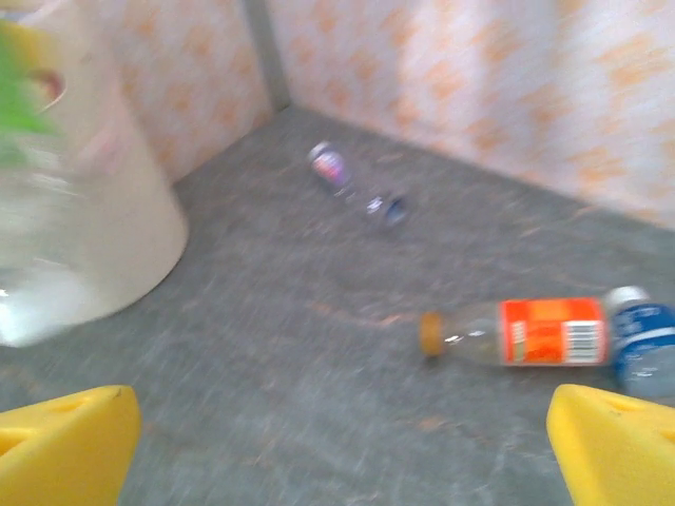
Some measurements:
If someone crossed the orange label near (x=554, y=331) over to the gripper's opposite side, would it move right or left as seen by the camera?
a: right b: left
b
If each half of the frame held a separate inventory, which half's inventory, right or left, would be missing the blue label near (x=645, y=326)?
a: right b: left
b
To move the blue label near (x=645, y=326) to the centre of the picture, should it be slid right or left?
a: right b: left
b
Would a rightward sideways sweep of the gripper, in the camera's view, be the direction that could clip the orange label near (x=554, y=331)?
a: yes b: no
a
